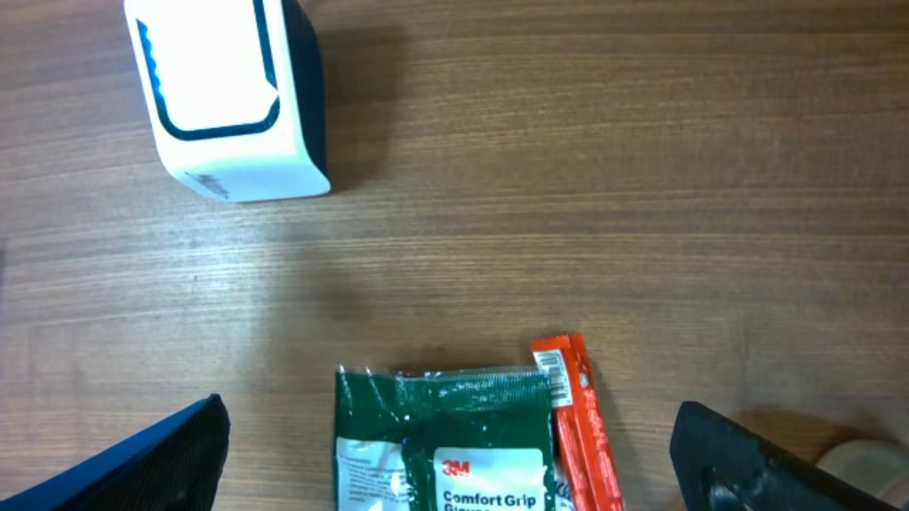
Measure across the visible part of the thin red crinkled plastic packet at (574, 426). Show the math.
Physical span: about 2.7 cm
Edges: (556, 431), (602, 419)
Span in the image = sqrt((602 - 556)^2 + (431 - 419)^2) = 48 px
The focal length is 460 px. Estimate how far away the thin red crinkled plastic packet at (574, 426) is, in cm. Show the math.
Depth = focal length * physical span / span in the image = 460 * 2.7 / 48 = 25.9 cm
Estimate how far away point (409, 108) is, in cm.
30.8
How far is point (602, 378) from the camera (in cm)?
27.7
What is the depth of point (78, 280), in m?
0.331
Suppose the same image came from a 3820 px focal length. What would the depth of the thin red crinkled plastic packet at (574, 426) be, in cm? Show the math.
Depth = focal length * physical span / span in the image = 3820 * 2.7 / 48 = 214.9 cm
